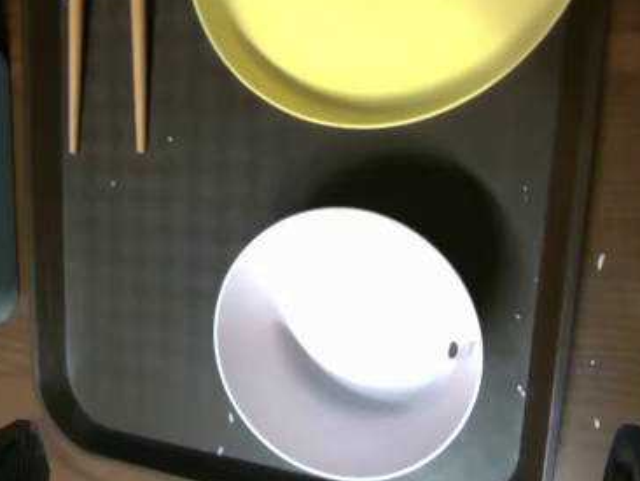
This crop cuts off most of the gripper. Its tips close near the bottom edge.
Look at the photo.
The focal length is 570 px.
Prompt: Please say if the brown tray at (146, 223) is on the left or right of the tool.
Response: Left.

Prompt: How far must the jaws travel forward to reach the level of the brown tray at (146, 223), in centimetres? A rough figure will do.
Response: About 23cm.

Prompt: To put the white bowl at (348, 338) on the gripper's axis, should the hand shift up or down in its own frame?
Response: Down.

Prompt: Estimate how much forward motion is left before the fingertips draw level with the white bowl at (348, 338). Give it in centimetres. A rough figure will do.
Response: About 18cm.

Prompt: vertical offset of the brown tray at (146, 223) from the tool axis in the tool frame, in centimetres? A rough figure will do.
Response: Down 4cm.

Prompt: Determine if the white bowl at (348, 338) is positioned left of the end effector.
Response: No.

